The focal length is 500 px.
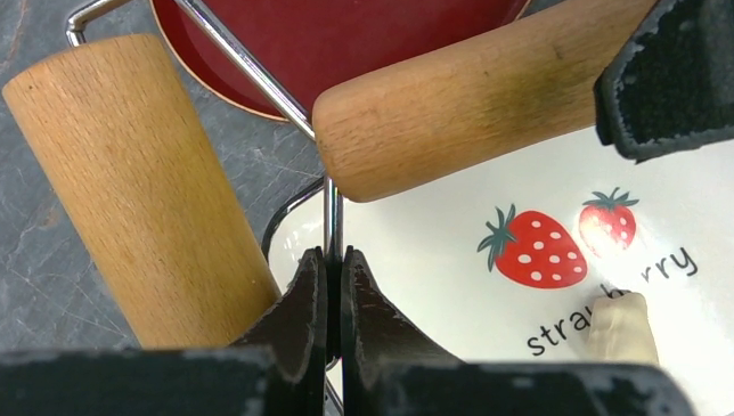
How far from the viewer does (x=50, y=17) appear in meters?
0.415

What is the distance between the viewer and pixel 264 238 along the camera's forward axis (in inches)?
13.31

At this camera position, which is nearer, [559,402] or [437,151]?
[559,402]

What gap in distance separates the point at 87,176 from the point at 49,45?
396mm

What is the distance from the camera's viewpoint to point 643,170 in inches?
12.01

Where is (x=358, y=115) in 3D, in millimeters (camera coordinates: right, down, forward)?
(-2, -20, 104)

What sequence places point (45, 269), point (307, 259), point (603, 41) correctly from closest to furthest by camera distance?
1. point (603, 41)
2. point (307, 259)
3. point (45, 269)

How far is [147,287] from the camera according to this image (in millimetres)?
114

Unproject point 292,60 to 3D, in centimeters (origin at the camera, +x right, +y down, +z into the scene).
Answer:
(-5.5, -10.8, 35.9)

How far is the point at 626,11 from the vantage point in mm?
98

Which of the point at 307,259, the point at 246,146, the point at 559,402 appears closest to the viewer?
the point at 559,402

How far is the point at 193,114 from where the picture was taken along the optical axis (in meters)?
0.123

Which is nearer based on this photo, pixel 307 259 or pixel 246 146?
pixel 307 259

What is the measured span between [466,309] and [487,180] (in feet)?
0.275

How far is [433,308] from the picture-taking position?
32.4cm

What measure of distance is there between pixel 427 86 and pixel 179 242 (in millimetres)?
67

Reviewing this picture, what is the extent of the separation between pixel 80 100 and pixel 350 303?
0.073 m

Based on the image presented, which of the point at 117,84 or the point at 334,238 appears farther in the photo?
the point at 334,238

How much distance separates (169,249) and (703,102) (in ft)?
0.341

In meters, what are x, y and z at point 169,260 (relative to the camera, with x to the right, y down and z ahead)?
(-0.046, 0.012, 0.113)

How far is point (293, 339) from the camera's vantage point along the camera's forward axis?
85mm

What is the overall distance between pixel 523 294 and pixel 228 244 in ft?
0.778

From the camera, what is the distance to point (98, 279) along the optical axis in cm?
38.3
